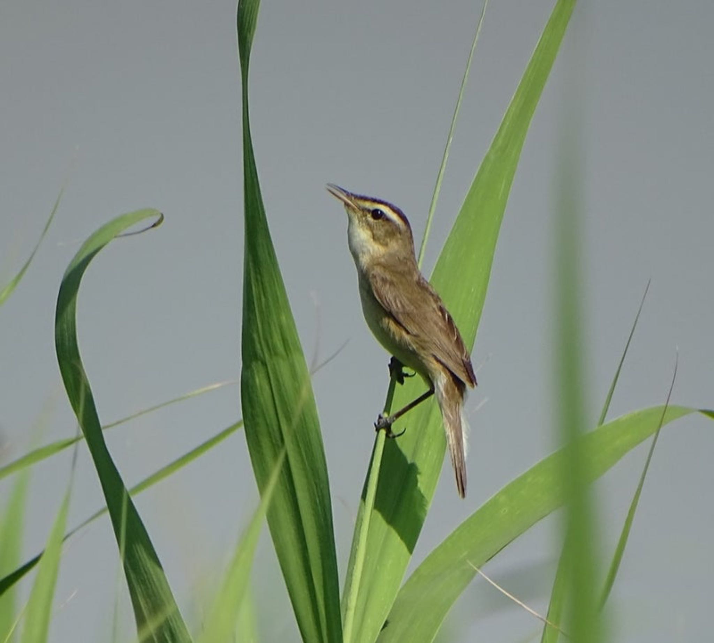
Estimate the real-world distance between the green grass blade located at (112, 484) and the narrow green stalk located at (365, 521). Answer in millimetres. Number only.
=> 104
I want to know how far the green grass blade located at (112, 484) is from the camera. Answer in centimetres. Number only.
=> 57.5
